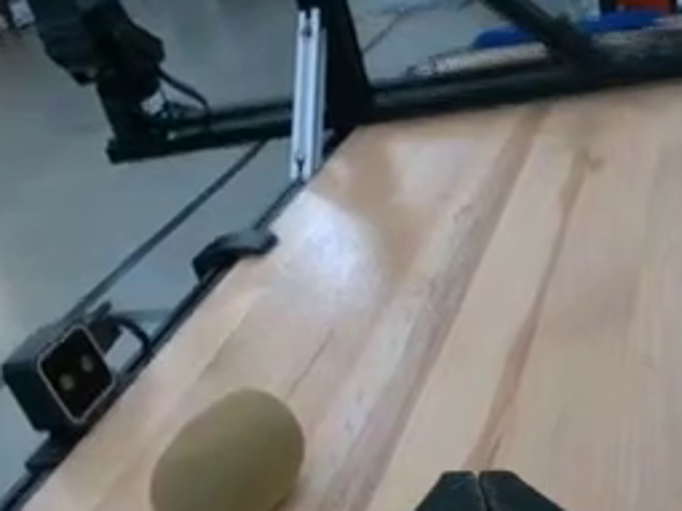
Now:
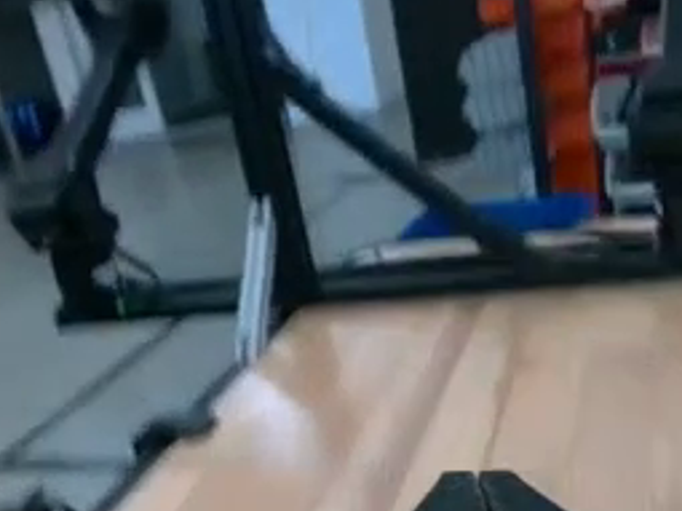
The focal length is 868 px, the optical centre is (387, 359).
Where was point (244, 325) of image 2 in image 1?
[298, 144]
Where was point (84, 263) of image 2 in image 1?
[131, 94]
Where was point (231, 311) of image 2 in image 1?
[285, 134]
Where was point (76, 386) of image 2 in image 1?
[137, 239]
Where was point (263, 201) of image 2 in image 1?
[311, 14]
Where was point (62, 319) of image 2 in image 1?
[115, 156]
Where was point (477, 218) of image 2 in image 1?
[541, 13]
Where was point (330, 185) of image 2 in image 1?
[378, 21]
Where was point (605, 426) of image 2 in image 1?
[680, 223]
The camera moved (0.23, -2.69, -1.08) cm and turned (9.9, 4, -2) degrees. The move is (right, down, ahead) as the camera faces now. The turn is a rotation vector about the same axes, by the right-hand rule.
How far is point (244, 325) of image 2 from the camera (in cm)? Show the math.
In image 1: (298, 144)
Lens distortion: small
With the camera's turn undone = (298, 144) rotated by (-9.9, -4, 2) degrees = (244, 293)
Disparity in y = 293 - 325 = -32 px
Pixels from centre = 293 - 359 = -66 px
Depth = (focal length · move down - pixels from centre · move ahead) / disparity = (868 · (-2.69) - (-66) · (-1.08)) / (-32) = (-2334.92 - 71.28) / (-32) = -2406.2 / (-32) = 75.2 cm
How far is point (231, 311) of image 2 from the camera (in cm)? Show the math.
In image 1: (285, 134)
Lens distortion: small
With the camera's turn undone = (285, 134) rotated by (-9.9, -4, 2) degrees = (232, 283)
Disparity in y = 283 - 311 = -28 px
Pixels from centre = 283 - 359 = -76 px
Depth = (focal length · move down - pixels from centre · move ahead) / disparity = (868 · (-2.69) - (-76) · (-1.08)) / (-28) = (-2334.92 - 82.08) / (-28) = -2417 / (-28) = 86.3 cm
